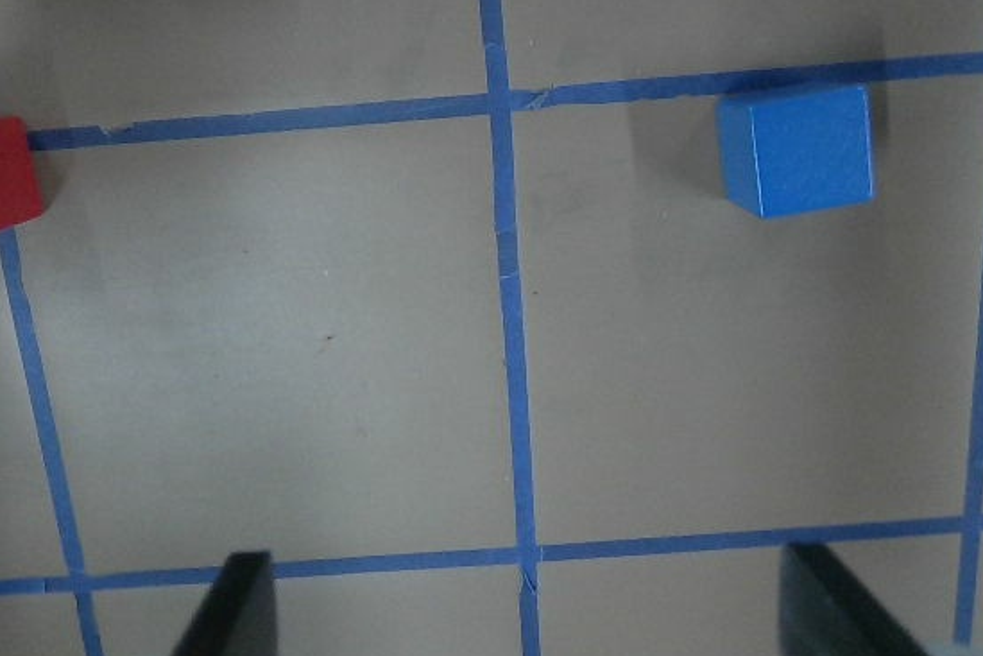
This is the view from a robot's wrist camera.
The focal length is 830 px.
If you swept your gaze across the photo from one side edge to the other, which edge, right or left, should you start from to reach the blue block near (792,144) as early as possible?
right

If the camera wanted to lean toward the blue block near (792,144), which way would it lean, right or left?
right

